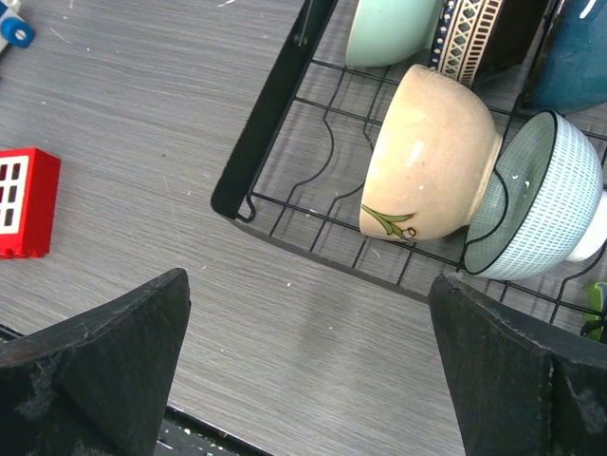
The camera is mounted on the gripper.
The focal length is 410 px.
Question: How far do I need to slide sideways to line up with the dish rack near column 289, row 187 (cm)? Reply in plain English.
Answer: The side offset from the fingertips to the dish rack near column 289, row 187 works out to 2.0 centimeters left.

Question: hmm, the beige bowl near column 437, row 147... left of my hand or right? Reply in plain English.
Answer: Relative to my fingers, the beige bowl near column 437, row 147 is on my right.

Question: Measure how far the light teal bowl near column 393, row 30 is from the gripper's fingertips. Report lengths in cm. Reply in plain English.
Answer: The distance from the fingertips to the light teal bowl near column 393, row 30 is 21.1 centimeters.

